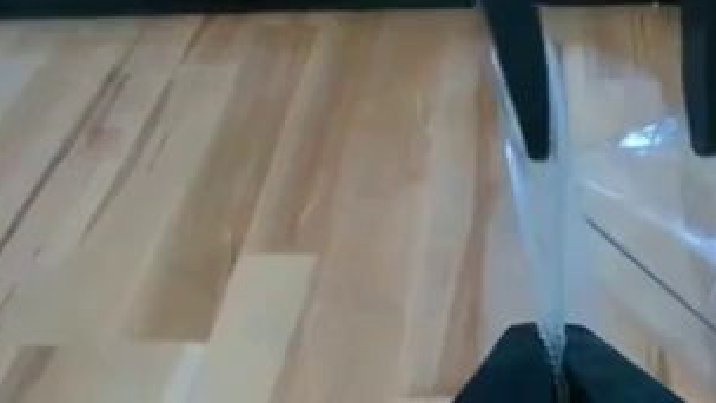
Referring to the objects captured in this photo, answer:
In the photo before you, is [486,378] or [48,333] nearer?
[486,378]

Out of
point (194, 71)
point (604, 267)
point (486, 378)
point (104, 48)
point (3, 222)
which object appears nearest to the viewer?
point (486, 378)

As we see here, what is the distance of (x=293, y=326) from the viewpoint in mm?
353

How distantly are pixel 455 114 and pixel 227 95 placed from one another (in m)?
0.145

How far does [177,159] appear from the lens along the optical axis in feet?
1.486

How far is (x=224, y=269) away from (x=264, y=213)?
0.130ft

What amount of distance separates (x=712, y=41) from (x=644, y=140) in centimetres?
28.1

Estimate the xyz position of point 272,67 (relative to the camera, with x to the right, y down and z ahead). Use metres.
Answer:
(-0.053, -0.086, 0.507)

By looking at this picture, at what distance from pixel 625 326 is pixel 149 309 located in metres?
0.220

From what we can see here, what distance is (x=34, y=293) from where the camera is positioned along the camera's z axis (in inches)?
15.56

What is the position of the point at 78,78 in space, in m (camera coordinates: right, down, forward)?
(-0.177, -0.079, 0.528)

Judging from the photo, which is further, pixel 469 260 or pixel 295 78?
pixel 295 78

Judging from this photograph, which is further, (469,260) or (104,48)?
(104,48)

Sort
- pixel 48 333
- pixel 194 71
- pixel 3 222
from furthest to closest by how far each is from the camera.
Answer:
pixel 194 71 → pixel 3 222 → pixel 48 333

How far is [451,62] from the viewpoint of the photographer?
480 millimetres

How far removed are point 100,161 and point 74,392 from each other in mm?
156

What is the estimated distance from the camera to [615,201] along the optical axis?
0.370m

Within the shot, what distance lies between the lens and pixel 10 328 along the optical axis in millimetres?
381

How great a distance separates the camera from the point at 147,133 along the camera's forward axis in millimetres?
476

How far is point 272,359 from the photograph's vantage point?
0.342 meters

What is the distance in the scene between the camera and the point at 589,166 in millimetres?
392

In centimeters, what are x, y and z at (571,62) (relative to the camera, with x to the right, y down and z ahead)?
(13.2, -8.6, 46.1)

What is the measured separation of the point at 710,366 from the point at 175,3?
439 millimetres
